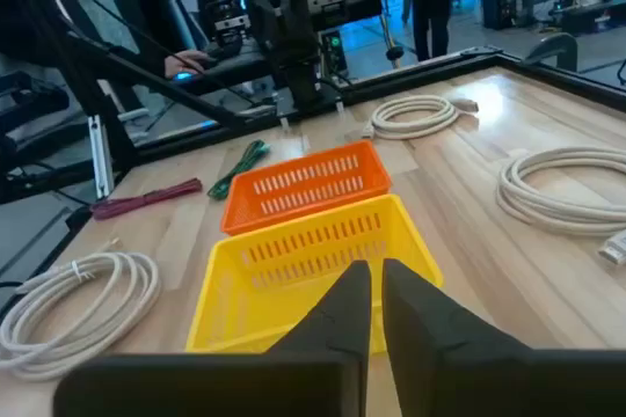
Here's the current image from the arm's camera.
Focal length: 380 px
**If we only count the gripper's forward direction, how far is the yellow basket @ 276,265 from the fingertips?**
It's 18.3 cm.

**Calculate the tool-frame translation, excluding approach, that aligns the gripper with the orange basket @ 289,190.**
The sideways and vertical offset from the gripper's axis to the orange basket @ 289,190 is 6.9 cm left and 6.9 cm down.

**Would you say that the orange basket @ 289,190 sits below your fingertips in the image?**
No.

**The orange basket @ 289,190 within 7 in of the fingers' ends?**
No

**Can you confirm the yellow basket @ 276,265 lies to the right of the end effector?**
No

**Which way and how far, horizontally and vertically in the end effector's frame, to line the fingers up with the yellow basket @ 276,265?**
It's 6.5 cm left and 9.8 cm down in the gripper's frame.

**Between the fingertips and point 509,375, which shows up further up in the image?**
The fingertips are further up in the image.

